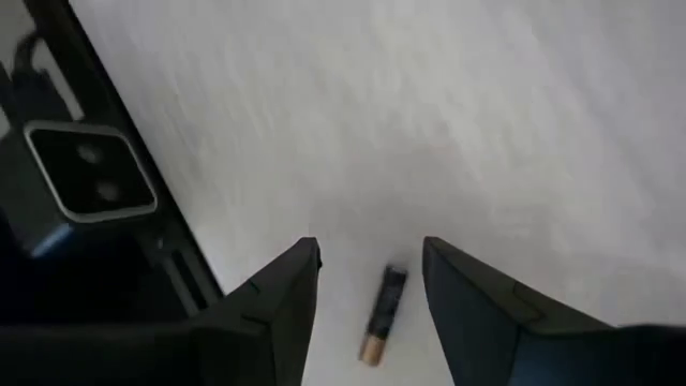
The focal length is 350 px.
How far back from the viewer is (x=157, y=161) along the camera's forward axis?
0.569ft

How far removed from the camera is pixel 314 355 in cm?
16.1

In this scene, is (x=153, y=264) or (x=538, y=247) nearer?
(x=538, y=247)

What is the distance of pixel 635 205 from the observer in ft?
0.428

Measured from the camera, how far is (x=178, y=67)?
0.553 ft

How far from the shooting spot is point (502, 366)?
0.067 metres

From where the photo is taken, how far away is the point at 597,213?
133 millimetres

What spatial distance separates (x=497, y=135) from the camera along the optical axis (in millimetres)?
139

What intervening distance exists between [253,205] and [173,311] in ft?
0.230

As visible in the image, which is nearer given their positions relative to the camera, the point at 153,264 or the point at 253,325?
the point at 253,325

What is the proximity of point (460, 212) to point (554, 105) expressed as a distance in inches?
2.16

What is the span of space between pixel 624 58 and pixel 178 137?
19.2 centimetres

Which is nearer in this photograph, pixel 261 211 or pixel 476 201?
pixel 476 201

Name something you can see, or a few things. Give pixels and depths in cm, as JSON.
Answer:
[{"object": "single battery", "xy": [383, 313], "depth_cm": 15.2}]

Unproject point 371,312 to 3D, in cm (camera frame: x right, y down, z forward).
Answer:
(1.3, 5.3, 15.4)

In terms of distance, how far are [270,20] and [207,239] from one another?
0.107 metres

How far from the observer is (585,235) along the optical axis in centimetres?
13.5

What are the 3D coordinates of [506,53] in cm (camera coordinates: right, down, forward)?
(6.5, -5.5, 13.7)
